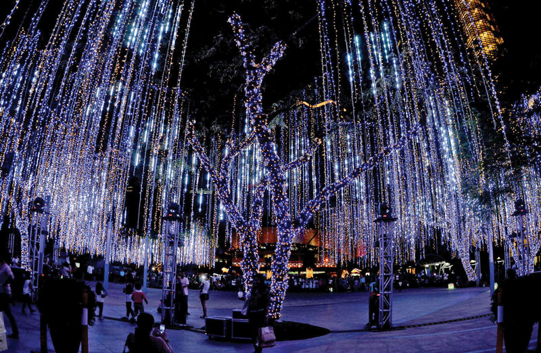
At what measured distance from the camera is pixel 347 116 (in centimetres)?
1716

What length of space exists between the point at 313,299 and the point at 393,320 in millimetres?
11730

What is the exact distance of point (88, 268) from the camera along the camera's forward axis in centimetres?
3831

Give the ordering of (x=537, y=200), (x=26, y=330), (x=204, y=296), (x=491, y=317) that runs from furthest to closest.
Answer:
(x=537, y=200) → (x=204, y=296) → (x=26, y=330) → (x=491, y=317)

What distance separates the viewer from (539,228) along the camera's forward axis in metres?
23.9

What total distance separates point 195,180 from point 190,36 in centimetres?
1077

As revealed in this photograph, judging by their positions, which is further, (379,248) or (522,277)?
(379,248)

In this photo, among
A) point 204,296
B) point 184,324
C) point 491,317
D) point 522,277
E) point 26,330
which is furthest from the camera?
point 204,296

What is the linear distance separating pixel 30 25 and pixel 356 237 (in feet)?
105

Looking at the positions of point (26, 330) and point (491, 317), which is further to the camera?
point (26, 330)

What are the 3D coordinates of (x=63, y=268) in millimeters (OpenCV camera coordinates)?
(-7530, 3341, 15477)

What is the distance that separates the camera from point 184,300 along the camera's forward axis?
12.4m

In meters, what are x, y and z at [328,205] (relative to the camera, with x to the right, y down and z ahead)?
(4.41, 2.22, 32.47)

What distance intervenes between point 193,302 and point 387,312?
12.5m

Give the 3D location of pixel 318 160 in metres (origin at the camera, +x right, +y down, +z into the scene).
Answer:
(2.70, -0.87, 23.78)

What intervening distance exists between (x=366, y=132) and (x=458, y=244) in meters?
18.2

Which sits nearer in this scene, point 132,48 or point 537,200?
point 132,48

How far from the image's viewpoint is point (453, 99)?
16.5 meters

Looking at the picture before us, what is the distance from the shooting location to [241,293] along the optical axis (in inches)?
512

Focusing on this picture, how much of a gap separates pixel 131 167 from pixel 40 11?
38.3ft

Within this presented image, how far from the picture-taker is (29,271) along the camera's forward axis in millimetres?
15961

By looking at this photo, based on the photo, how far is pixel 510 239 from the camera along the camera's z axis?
23656 mm

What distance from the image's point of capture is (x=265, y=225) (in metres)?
40.9
